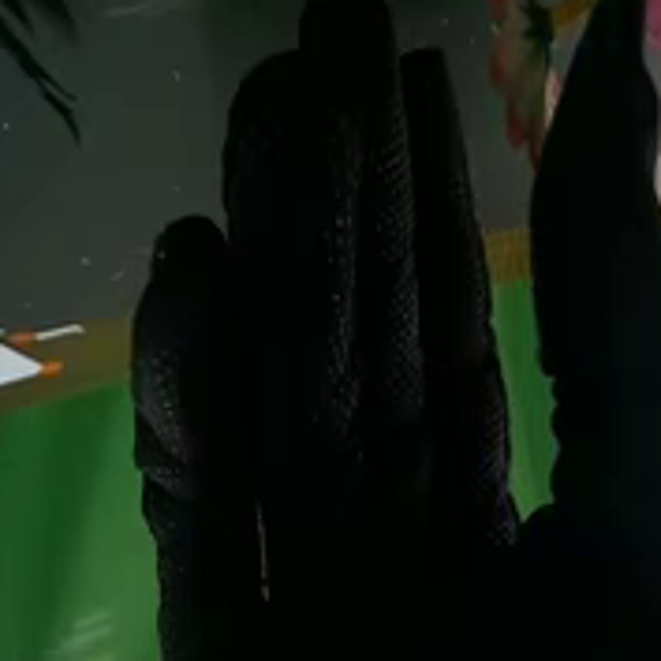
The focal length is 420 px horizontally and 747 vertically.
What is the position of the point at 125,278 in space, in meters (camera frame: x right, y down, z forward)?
(-0.111, -0.016, 0.238)

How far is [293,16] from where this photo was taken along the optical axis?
0.132m

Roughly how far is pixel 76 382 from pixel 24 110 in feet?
0.852

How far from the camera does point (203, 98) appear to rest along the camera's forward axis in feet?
0.492

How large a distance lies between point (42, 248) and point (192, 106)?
0.307 ft

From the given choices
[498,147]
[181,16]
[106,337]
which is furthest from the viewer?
[106,337]

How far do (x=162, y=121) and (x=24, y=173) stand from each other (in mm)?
50

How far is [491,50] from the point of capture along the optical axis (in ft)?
0.524

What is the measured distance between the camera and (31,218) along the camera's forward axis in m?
0.178

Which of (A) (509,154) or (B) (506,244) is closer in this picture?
(A) (509,154)

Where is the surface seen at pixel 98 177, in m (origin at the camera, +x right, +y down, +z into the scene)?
(-0.088, -0.033, 0.169)

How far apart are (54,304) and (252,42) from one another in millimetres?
167

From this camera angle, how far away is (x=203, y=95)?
14.8 centimetres

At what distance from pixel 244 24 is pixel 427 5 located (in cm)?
5.9

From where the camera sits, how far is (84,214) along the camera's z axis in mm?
185

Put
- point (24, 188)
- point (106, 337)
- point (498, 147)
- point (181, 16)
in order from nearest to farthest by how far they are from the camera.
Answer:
point (181, 16)
point (24, 188)
point (498, 147)
point (106, 337)

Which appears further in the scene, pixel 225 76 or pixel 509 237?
pixel 509 237

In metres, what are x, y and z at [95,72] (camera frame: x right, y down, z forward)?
(-0.070, -0.043, 0.131)

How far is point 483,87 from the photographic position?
176mm

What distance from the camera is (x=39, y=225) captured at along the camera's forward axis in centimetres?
18.3

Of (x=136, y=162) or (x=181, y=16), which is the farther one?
(x=136, y=162)

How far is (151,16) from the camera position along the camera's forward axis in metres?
0.122
